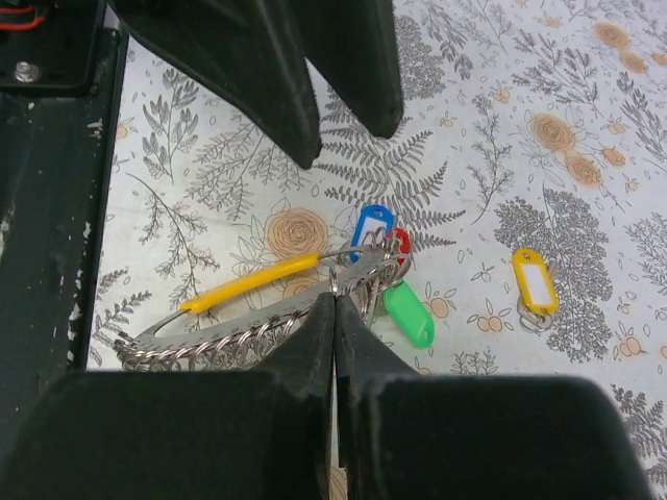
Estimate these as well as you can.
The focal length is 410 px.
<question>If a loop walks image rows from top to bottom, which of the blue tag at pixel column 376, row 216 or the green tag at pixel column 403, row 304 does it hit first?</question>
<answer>the blue tag</answer>
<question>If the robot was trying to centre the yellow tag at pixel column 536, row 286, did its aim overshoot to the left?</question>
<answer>yes</answer>
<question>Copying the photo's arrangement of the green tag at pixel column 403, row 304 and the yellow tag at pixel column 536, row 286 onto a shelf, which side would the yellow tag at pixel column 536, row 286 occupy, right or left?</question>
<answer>right</answer>
